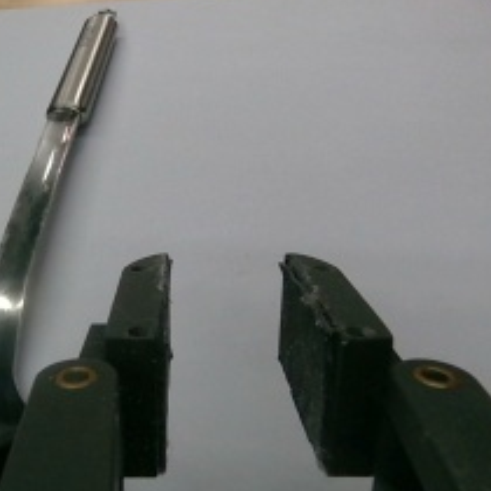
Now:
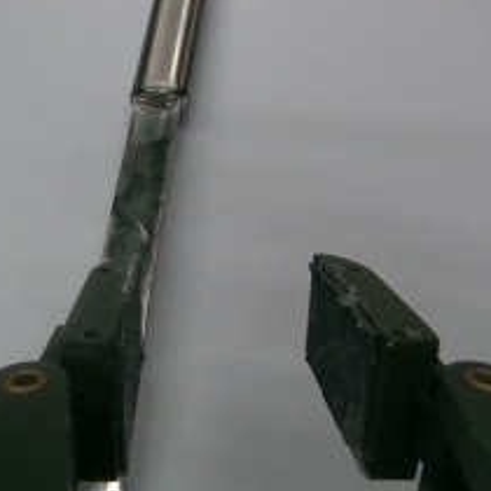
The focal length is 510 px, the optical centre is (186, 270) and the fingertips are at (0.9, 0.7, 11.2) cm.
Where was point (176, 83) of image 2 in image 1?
[79, 103]
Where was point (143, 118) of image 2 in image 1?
[53, 123]
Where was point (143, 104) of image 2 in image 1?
[54, 118]
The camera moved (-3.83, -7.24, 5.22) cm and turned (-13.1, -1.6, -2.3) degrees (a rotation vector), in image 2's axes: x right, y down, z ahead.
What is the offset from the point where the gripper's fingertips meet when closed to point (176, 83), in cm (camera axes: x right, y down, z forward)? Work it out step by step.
Match in image 1: (79, 103)
Lens distortion: small
Corrected for the turn = (79, 103) rotated by (13.1, 1.6, 2.3) degrees = (93, -42)
Shift in y = -42 - 83 = -125 px
Pixels from centre = -42 - 270 = -312 px
Depth = (focal length * move down - pixels from centre * move ahead) / shift = (510 * (-7.24) - (-312) * 5.22) / (-125) = (-3692.4 - (-1628.64)) / (-125) = -2063.76 / (-125) = 16.5 cm
Right of the camera = (x - centre x) * depth / focal length = (176 - 186) * 16.5 / 510 = -0.3 cm
Down from the camera = (y - centre y) * depth / focal length = (83 - 270) * 16.5 / 510 = -6.0 cm
From the fingertips = (right, down, depth) - fingertips = (-0.3, -6.0, 16.5) - (0.9, 0.7, 11.2) = (-1.2, -6.7, 5.3) cm
Between the fingers? no
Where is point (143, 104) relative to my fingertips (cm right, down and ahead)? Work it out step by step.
Match in image 1: (54, 118)
Lens distortion: small
Corrected for the turn = (54, 118) rotated by (13.1, 1.6, 2.3) degrees = (66, -25)
Shift in y = -25 - 104 = -129 px
Pixels from centre = -25 - 270 = -295 px
Depth = (focal length * move down - pixels from centre * move ahead) / shift = (510 * (-7.24) - (-295) * 5.22) / (-129) = (-3692.4 - (-1539.9)) / (-129) = -2152.5 / (-129) = 16.7 cm
Right of the camera = (x - centre x) * depth / focal length = (143 - 186) * 16.7 / 510 = -1.4 cm
Down from the camera = (y - centre y) * depth / focal length = (104 - 270) * 16.7 / 510 = -5.4 cm
From the fingertips = (right, down, depth) - fingertips = (-1.4, -5.4, 16.7) - (0.9, 0.7, 11.2) = (-2.3, -6.1, 5.5) cm
Between the fingers? no
